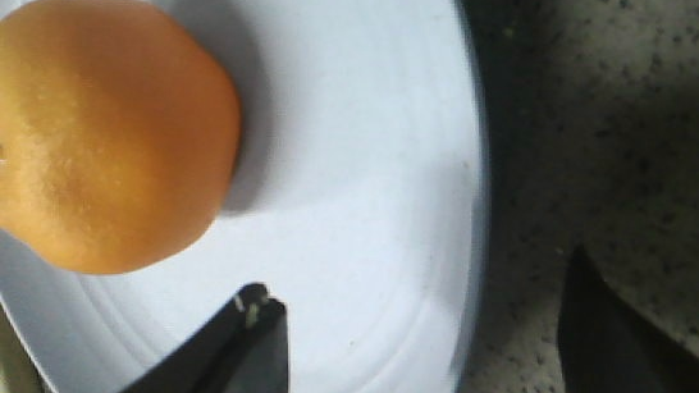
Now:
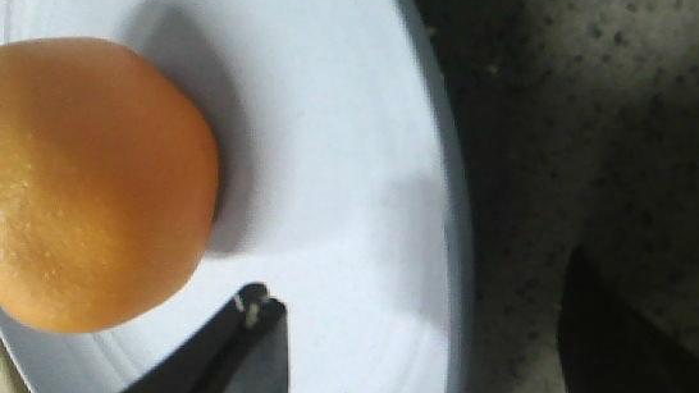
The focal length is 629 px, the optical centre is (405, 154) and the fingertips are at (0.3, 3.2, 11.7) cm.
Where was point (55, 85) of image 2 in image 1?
[99, 32]
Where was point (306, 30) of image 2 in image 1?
out of view
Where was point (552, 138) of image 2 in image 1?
[560, 94]
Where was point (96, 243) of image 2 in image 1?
[131, 182]
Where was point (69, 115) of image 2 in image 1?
[112, 61]
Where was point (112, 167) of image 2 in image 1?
[149, 111]
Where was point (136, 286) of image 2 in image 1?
[164, 226]
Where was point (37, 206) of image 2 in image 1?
[79, 142]
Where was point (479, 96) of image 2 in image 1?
[493, 56]
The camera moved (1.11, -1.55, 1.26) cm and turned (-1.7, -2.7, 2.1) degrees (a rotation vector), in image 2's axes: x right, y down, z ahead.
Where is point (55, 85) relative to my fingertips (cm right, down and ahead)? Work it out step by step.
In image 1: (99, 32)
Lens distortion: small
Corrected for the turn = (99, 32) rotated by (1.7, 2.7, -2.1) degrees = (129, 26)
Shift in x = 129 − 55 = 74 px
Pixels from centre = 129 − 405 = -276 px
Depth = (focal length × move right − pixels from centre × move ahead) / shift = (629 × 1.11 − (-276) × 1.26) / 74 = (698.19 − (-347.76)) / 74 = 1045.95 / 74 = 14.1 cm
Right of the camera = (x − centre x) × depth / focal length = (55 − 405) × 14.1 / 629 = -7.8 cm
Down from the camera = (y − centre y) × depth / focal length = (85 − 154) × 14.1 / 629 = -1.5 cm
Offset = (right, down, depth) − fingertips = (-7.8, -1.5, 14.1) − (0.3, 3.2, 11.7) = (-8.1, -4.7, 2.4) cm
Between the fingers? no
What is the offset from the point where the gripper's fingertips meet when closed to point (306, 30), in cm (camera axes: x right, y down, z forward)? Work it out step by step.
In image 1: out of view, so can't triangulate
Depth ≈ 14.9 cm
Right of the camera = (x − centre x) × depth / focal length = (306 − 405) × 14.9 / 629 = -2.3 cm
Down from the camera = (y − centre y) × depth / focal length = (30 − 154) × 14.9 / 629 = -2.9 cm
Offset = (right, down, depth) − fingertips = (-2.3, -2.9, 14.9) − (0.3, 3.2, 11.7) = (-2.6, -6.1, 3.2) cm
Between the fingers? no
